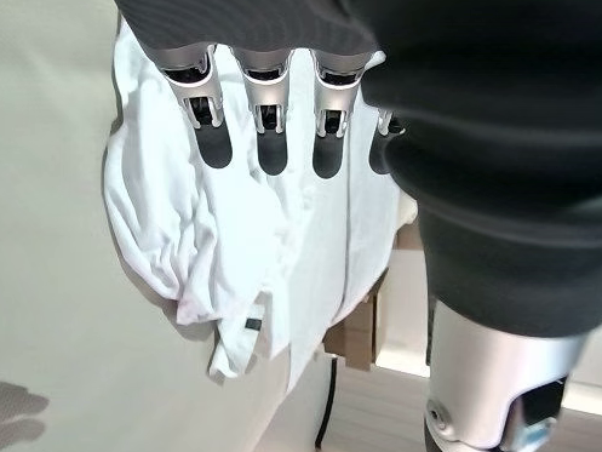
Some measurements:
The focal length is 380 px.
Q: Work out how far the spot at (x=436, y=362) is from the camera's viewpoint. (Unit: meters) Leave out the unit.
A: 0.068
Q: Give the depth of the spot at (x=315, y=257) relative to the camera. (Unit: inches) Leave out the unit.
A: 27.6
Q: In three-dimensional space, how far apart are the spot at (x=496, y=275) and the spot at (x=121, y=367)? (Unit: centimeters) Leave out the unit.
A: 34.1
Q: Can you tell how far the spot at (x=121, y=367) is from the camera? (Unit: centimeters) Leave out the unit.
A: 31.8
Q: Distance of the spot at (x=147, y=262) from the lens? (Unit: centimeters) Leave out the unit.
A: 31.7
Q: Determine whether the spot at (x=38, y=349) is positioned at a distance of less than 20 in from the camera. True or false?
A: True.
